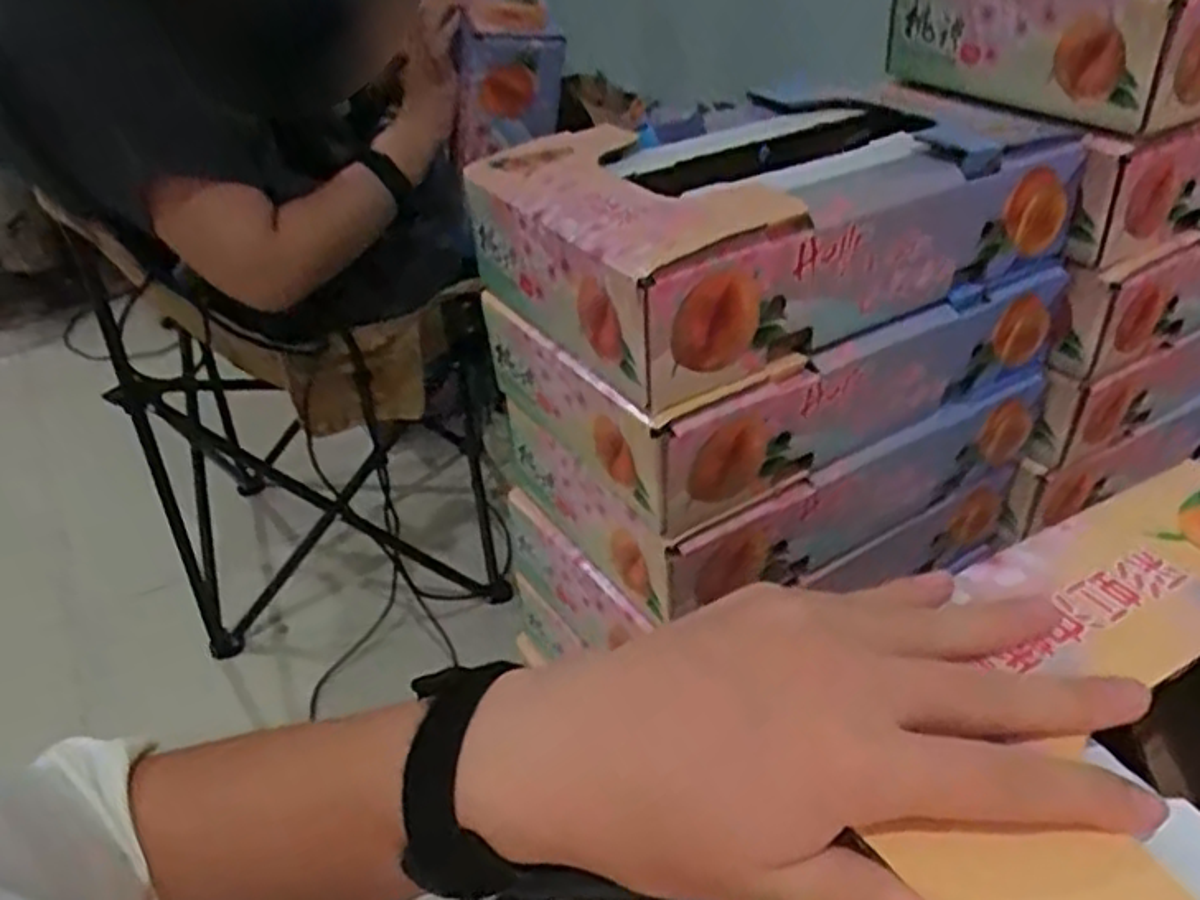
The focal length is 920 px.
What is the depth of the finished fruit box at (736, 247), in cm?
70.7
